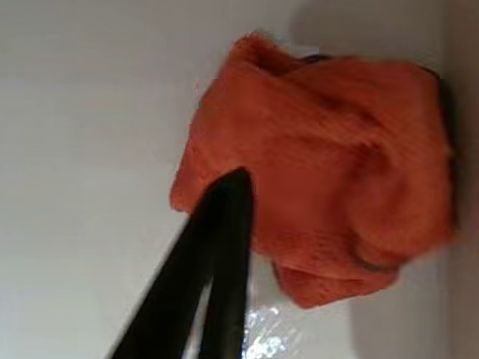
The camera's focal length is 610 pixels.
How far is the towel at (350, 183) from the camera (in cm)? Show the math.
Real size ≈ 11.5 cm
Opposite edges: (183, 151), (454, 203)
Apparent size = sqrt((454 - 183)^2 + (203 - 151)^2) = 276 px
Distance from the camera = focal length * real size / apparent size = 610 * 11.5 / 276 = 25.4 cm
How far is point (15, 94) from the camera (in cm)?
27.9
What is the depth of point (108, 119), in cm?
28.0
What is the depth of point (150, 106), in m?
0.281
